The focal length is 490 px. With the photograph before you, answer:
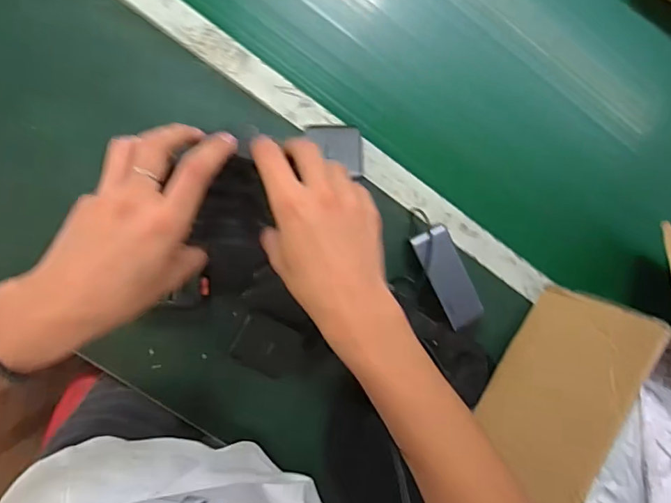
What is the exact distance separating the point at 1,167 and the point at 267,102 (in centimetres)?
34.5

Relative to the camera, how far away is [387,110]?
33.38 inches

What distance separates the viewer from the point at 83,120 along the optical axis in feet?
2.265

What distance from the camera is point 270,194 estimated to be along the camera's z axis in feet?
1.159

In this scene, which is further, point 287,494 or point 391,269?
point 391,269

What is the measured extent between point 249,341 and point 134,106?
0.353m

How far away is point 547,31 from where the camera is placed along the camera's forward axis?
2.337 feet

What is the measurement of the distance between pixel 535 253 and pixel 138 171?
648 mm

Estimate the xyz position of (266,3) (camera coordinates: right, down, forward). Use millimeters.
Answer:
(-107, -401, 819)

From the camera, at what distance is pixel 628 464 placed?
0.462 meters

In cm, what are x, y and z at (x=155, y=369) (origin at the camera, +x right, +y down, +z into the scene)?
(-23.5, 15.8, 66.8)

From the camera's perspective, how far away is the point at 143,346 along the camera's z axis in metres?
0.660

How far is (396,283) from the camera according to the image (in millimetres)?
642

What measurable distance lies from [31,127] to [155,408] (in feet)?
1.294

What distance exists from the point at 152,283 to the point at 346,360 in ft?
0.488

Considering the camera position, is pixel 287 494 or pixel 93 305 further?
pixel 287 494

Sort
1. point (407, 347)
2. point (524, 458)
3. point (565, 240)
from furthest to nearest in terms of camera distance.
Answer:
point (565, 240)
point (524, 458)
point (407, 347)

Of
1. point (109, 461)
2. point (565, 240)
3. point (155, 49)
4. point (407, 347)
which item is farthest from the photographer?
point (565, 240)

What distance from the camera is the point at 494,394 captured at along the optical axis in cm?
63.2

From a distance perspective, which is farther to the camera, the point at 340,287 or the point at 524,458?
the point at 524,458

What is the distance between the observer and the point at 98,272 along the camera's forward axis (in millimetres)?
341

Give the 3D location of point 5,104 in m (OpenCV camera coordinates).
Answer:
(-0.398, -0.179, 0.648)

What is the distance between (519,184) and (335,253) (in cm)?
55.9
